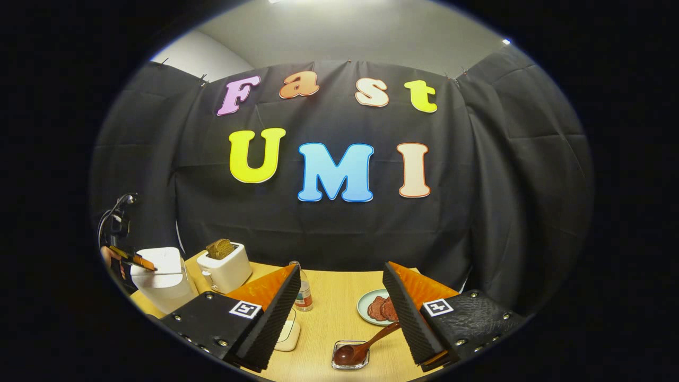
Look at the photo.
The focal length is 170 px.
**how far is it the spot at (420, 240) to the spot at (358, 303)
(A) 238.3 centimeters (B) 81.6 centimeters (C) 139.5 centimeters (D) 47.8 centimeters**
(D)

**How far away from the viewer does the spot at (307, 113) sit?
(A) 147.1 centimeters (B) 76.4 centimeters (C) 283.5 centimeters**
(B)

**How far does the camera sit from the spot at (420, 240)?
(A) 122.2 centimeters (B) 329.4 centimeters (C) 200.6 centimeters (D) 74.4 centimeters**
(D)

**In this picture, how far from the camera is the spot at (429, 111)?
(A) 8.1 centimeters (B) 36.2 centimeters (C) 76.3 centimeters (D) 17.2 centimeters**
(C)

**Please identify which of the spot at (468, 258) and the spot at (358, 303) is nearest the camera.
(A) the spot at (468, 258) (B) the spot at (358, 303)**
(B)

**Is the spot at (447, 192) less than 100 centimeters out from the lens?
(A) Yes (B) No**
(A)

